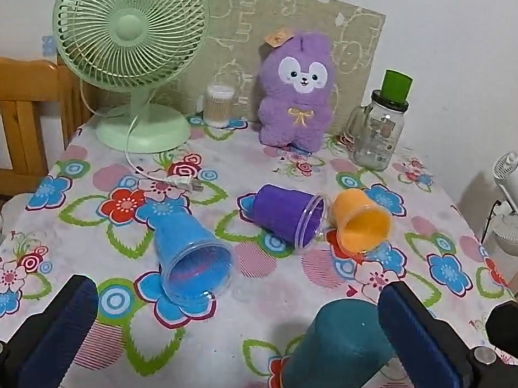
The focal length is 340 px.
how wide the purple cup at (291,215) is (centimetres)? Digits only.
5.8

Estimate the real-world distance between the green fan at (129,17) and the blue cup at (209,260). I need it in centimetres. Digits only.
30.8

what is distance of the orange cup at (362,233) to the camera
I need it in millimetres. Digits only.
438

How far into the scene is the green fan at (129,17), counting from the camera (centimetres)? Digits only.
37.3

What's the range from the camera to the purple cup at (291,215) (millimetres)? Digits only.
376

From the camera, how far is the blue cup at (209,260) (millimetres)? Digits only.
351

